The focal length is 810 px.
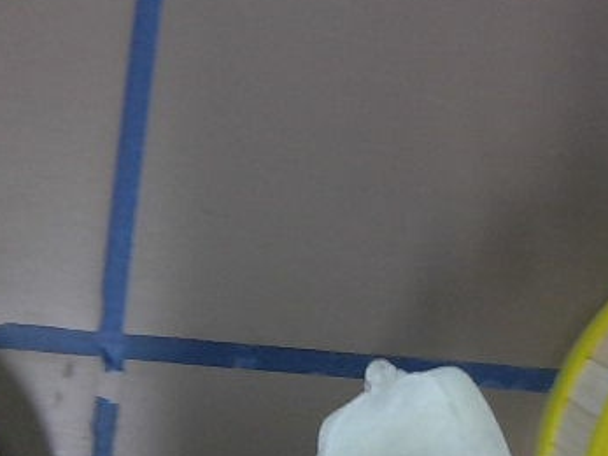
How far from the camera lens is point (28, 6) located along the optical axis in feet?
1.073

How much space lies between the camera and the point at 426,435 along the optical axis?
17.3 cm

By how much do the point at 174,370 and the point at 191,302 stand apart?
0.028 metres

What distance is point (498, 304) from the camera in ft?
1.069

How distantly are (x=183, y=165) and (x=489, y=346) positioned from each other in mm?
143

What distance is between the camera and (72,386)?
0.326 metres

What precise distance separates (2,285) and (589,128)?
0.242 metres

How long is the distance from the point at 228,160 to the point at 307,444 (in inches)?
4.65

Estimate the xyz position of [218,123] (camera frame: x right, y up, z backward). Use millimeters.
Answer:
(-34, 41, -327)

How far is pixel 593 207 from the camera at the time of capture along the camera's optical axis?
32.6 centimetres

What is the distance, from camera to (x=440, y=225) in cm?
32.6

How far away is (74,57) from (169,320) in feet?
0.356

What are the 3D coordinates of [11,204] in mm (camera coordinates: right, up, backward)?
(-113, 9, -327)

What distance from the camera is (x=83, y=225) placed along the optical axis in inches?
12.86

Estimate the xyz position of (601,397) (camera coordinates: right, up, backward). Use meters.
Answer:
(0.106, -0.060, -0.280)

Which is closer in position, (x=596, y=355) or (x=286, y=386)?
(x=596, y=355)

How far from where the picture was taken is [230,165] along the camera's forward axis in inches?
12.87

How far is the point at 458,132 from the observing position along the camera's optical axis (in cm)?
32.7

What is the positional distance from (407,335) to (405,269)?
0.027 meters

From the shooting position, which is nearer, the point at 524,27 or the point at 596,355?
the point at 596,355

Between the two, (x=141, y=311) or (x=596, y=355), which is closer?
(x=596, y=355)
